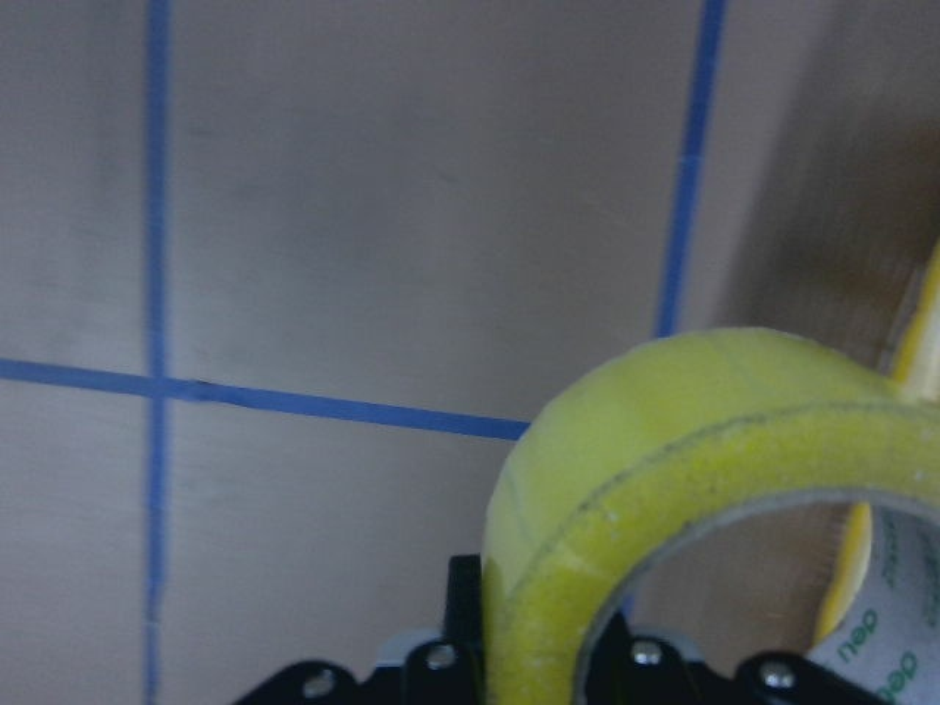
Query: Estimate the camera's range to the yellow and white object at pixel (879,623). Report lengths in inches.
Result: ~6.5 inches.
